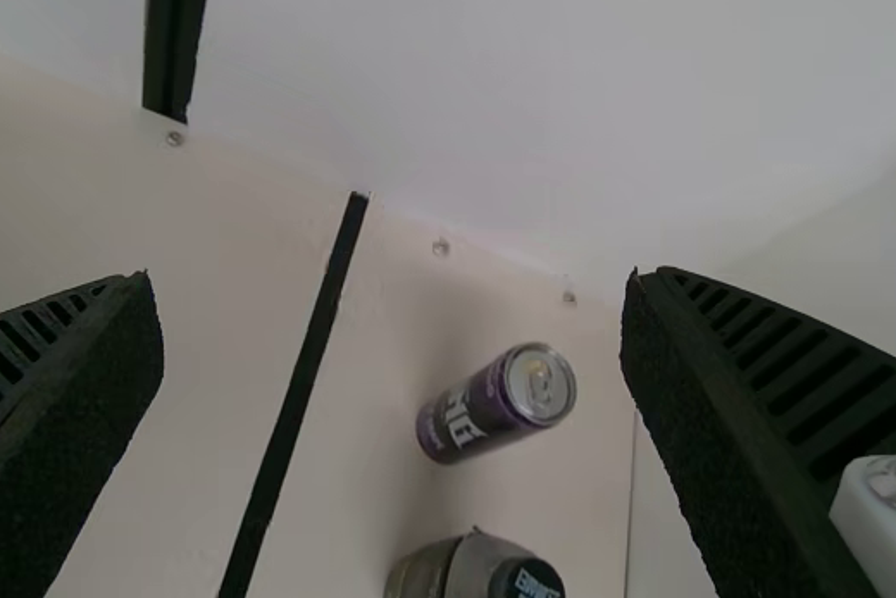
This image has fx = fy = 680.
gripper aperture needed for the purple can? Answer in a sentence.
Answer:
I'd estimate 0.050 meters.
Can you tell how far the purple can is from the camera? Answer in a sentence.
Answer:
Its depth is about 0.433 meters.
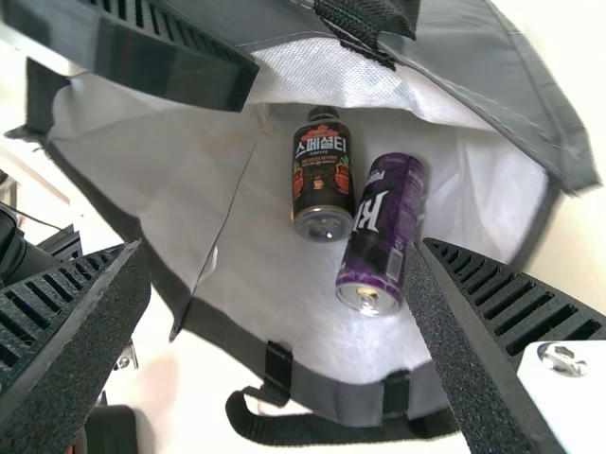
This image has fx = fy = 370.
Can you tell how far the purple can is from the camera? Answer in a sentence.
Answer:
Its depth is about 0.292 meters.
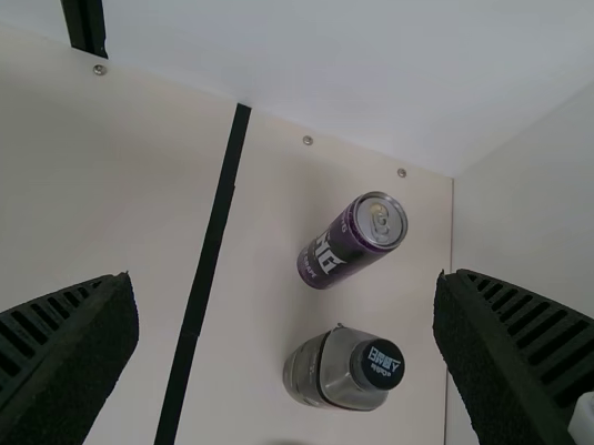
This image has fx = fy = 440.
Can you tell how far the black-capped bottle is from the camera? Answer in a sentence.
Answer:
Its depth is about 0.341 meters.
